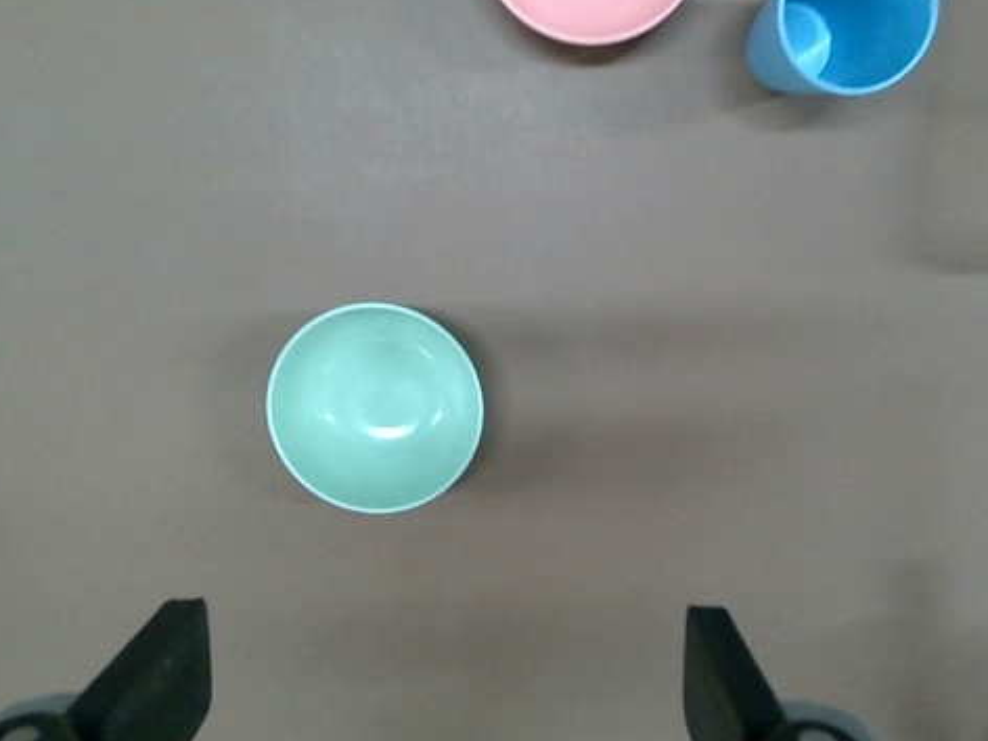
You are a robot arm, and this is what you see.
[request] how far left or right do the fingers have to go to be in line with the green bowl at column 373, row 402
Use mm. Reply in plain English.
[reply] Estimate: 76 mm to the left.
[request] tcp to the green bowl along the approach axis, how far
Use mm. Reply in plain English.
[reply] Still 381 mm.
